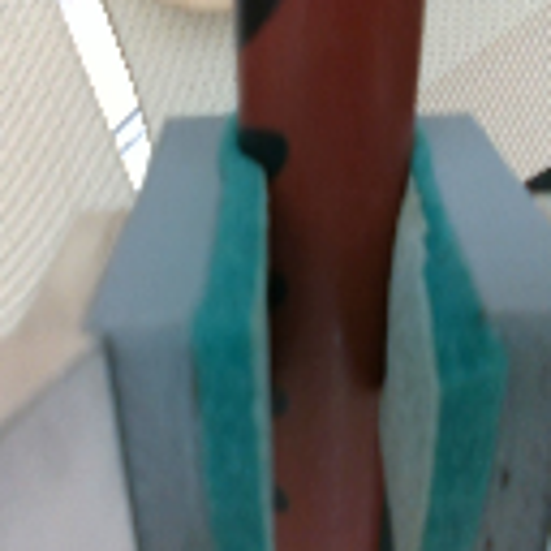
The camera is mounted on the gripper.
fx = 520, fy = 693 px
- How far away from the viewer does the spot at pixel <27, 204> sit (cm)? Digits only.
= 20.3
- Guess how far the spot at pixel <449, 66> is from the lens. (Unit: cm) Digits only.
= 19.4
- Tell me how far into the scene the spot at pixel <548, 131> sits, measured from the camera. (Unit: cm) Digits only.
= 19.8
